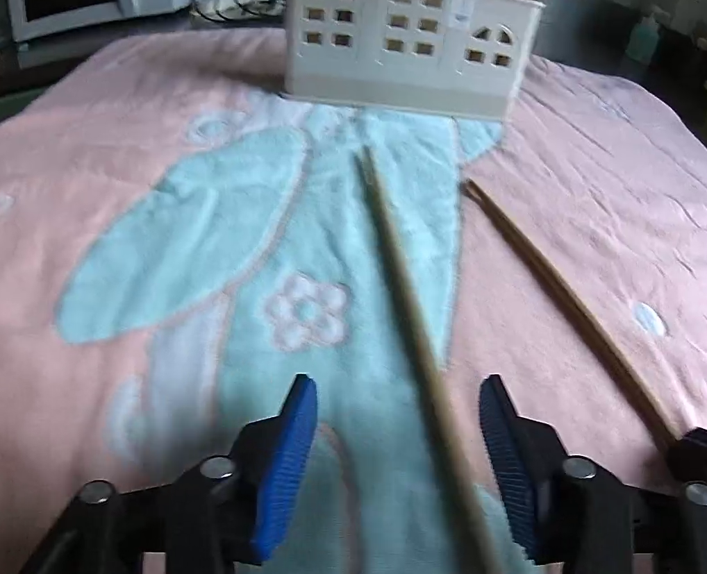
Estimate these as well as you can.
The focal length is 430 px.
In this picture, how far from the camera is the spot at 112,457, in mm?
127 mm.
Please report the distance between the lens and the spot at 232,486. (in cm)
7.3 cm.
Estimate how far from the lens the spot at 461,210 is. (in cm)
23.1 cm.
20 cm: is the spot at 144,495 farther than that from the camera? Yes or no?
No.
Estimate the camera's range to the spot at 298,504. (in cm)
12.5 cm.
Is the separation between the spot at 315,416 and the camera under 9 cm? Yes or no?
No.
